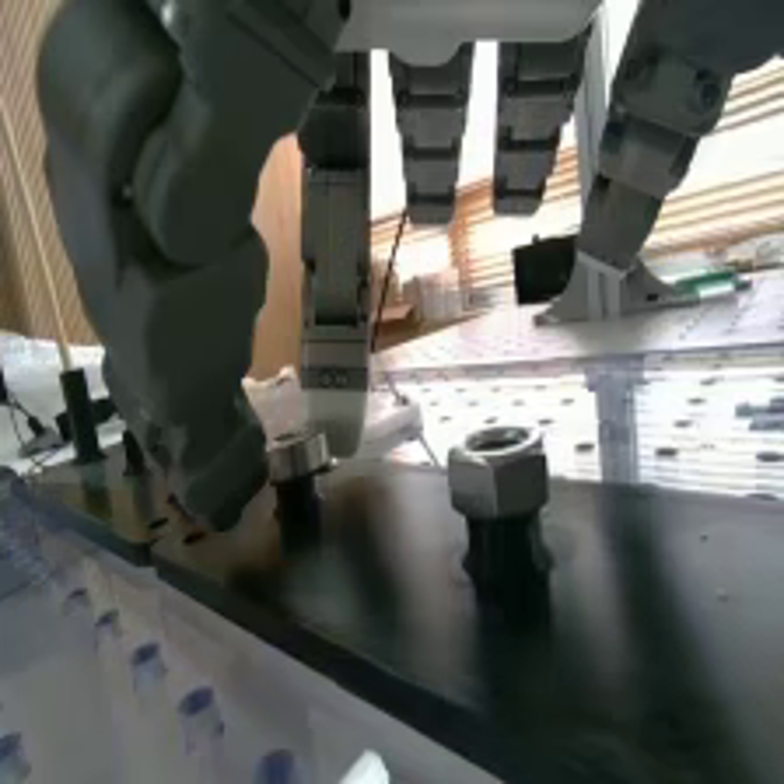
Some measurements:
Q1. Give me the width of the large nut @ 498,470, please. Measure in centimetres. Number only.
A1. 1.8

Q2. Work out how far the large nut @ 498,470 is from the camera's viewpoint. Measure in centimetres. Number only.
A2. 8.5

